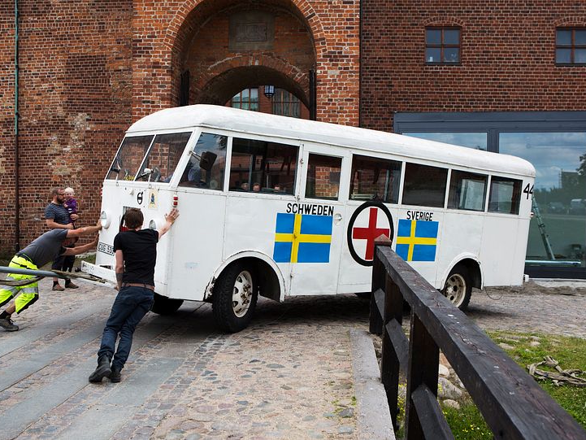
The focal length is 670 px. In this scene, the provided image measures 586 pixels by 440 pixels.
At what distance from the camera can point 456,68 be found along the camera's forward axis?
50.0 ft

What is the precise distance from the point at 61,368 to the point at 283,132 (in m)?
3.78

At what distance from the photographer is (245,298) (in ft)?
26.4

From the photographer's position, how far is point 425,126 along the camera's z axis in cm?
1530

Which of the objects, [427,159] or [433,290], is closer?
[433,290]

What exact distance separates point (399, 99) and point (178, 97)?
16.6 feet

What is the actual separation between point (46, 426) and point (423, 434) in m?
2.76

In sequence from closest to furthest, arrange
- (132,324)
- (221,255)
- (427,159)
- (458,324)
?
(458,324), (132,324), (221,255), (427,159)

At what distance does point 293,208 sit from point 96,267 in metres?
2.46

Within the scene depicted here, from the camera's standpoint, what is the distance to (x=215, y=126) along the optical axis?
7.69 m

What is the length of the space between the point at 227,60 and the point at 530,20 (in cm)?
698

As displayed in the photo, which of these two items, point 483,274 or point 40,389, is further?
point 483,274

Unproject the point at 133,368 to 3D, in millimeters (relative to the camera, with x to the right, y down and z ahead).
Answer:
(-1484, 1386, 6239)

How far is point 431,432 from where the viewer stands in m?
2.89

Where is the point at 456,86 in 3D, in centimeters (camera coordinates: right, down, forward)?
(372, -303, 1522)

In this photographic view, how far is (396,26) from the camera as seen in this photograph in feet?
49.9

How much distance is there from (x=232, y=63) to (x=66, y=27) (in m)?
4.03

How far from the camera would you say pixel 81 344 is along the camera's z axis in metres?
7.23

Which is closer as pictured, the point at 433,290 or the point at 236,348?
the point at 433,290

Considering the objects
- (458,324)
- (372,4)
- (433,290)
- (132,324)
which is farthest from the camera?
(372,4)

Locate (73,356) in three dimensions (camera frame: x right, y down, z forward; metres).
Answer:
(-2.18, 1.36, 6.67)

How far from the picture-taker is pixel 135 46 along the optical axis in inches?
583

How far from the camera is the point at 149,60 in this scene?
14768 mm
